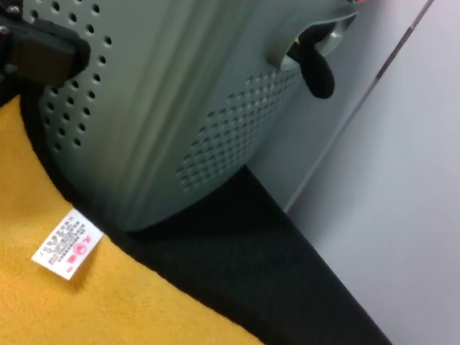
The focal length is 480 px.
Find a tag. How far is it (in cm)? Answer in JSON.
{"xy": [75, 236], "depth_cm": 25.8}
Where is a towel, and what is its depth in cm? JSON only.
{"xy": [4, 204], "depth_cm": 25.5}
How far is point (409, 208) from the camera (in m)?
0.377
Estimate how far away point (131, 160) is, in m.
0.257
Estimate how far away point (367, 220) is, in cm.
40.3
